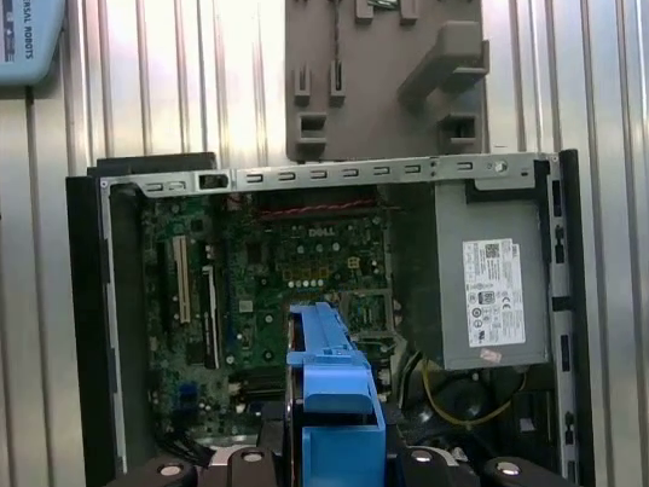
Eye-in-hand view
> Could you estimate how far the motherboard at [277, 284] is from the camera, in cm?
48.5 centimeters
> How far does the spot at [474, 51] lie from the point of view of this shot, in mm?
370 millimeters
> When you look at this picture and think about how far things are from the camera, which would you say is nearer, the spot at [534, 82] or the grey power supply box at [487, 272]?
the grey power supply box at [487, 272]
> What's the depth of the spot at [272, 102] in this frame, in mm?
502 millimeters
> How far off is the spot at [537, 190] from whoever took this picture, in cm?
35.6 centimeters
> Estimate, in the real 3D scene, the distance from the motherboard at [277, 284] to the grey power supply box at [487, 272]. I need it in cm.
21.1 centimeters
